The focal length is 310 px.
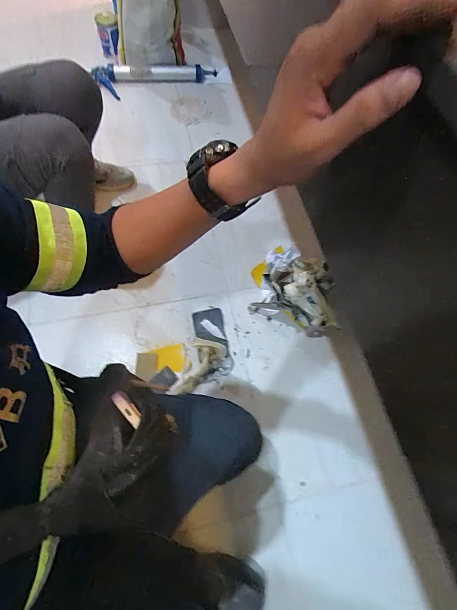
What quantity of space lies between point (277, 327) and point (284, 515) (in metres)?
0.493

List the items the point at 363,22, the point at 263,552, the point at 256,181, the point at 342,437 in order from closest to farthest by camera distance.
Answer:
1. the point at 363,22
2. the point at 256,181
3. the point at 263,552
4. the point at 342,437

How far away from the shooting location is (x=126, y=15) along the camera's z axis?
114.6 cm

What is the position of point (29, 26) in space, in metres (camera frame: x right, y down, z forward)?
(-0.950, -1.330, 1.460)

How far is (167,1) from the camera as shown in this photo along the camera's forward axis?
3.740 ft

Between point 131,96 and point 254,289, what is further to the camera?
point 131,96

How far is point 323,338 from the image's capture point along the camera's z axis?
0.942 metres

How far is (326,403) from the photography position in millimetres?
864

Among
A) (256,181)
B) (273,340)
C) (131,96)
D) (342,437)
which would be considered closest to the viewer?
(256,181)

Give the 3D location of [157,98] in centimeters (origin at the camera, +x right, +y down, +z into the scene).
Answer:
(-31.2, -90.1, 133.7)

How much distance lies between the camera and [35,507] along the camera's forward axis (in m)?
0.242

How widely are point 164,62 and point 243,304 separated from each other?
116.5cm

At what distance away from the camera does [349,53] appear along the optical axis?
17.5cm

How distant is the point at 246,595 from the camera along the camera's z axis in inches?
24.82

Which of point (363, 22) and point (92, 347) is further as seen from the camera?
point (92, 347)

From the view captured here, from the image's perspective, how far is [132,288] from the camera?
0.974 m

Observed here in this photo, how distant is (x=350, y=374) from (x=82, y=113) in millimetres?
1006

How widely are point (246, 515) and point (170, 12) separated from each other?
5.649 feet

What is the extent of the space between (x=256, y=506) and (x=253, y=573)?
128mm

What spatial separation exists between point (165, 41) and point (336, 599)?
6.346 ft

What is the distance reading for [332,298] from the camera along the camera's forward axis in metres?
0.921

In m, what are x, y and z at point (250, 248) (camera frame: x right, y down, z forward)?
(0.078, -0.195, 1.062)

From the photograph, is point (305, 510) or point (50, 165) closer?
point (50, 165)
